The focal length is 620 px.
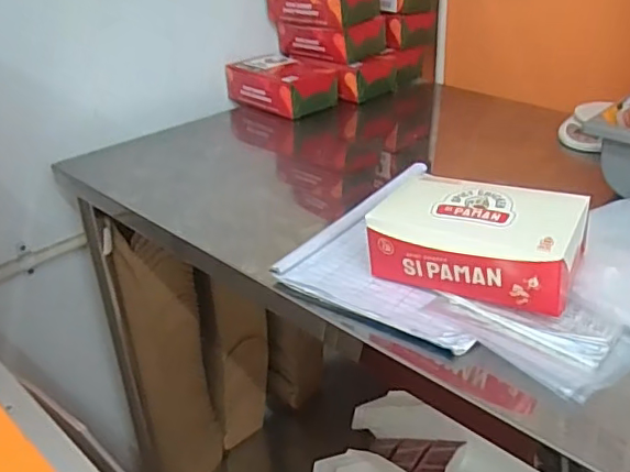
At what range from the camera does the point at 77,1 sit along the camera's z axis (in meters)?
0.952

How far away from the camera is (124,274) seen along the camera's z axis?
97.8 centimetres

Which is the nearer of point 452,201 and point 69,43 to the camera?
point 452,201

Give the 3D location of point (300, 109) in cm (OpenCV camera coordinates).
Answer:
(-2.3, -21.1, 104.0)

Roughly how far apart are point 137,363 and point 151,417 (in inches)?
4.89

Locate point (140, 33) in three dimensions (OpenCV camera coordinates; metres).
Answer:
(-0.287, -0.333, 1.043)

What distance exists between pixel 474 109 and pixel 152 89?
1.920 ft

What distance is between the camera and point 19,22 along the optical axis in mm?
887

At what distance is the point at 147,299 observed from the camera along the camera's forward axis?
3.259 feet

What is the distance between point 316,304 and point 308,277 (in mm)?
30

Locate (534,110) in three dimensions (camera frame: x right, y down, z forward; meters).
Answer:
(0.357, -0.203, 0.989)

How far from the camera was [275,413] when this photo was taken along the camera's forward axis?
1.427 metres

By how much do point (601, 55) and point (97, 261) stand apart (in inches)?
37.43

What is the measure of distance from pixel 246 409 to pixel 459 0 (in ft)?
3.153

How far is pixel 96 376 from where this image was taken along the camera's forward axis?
115.1cm

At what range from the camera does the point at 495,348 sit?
1.653ft

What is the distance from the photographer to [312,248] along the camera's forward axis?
64.8 cm

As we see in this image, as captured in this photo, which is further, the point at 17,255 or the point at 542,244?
the point at 17,255

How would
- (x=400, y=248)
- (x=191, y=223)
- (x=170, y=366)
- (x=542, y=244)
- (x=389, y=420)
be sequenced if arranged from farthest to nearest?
(x=389, y=420) > (x=170, y=366) > (x=191, y=223) > (x=400, y=248) > (x=542, y=244)

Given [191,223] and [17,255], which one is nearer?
[191,223]

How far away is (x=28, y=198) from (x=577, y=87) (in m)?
0.982

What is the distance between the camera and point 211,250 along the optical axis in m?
0.683

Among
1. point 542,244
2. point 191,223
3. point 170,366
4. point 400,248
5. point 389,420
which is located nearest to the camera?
point 542,244
